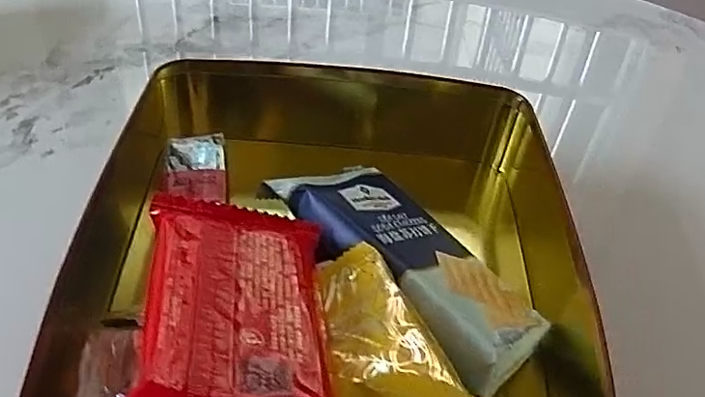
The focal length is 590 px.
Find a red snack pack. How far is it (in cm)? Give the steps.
Position in the image: (234, 350)
Edge pixels: (140, 325), (327, 350)
Size in pixels = √((327 - 140)² + (350 - 325)²) = 189 px
Physical size ≈ 5.2 cm
Distance from the camera = focal length · physical size / size in pixels = 590 · 5.2 / 189 = 16.2 cm
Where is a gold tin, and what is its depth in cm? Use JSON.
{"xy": [580, 292], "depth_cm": 18.4}
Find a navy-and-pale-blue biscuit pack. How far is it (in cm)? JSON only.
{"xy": [416, 263], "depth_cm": 21.0}
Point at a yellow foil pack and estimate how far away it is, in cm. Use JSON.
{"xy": [397, 369], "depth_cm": 16.6}
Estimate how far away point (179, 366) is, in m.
0.143
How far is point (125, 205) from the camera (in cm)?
22.7
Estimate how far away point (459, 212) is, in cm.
27.3
